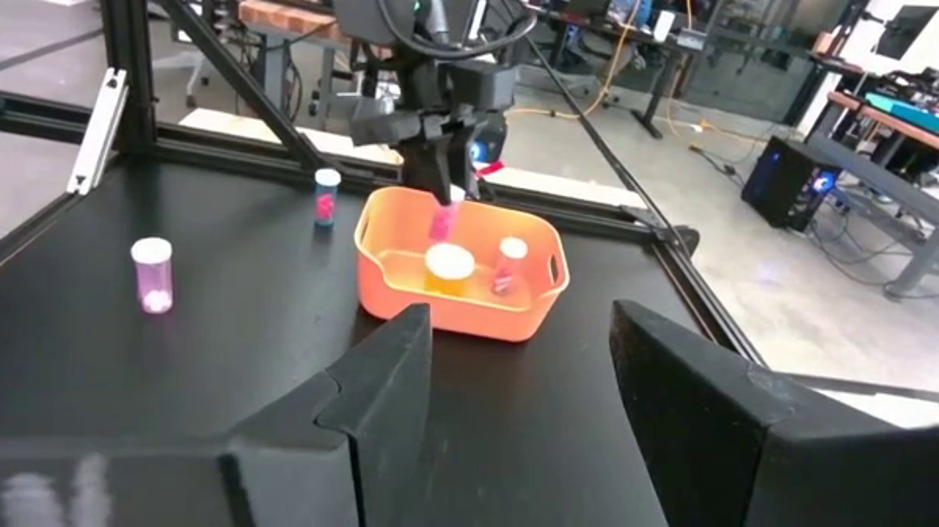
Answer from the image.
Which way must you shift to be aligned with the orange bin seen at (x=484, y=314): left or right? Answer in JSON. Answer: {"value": "left"}
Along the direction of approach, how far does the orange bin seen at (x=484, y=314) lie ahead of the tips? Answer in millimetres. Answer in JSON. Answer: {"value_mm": 320}
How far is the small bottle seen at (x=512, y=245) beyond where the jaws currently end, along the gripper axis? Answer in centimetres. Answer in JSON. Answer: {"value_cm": 39.9}
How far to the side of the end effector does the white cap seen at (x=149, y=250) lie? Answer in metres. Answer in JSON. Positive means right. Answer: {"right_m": -0.276}
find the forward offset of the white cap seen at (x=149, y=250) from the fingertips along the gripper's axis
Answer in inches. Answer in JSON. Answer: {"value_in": 10.9}
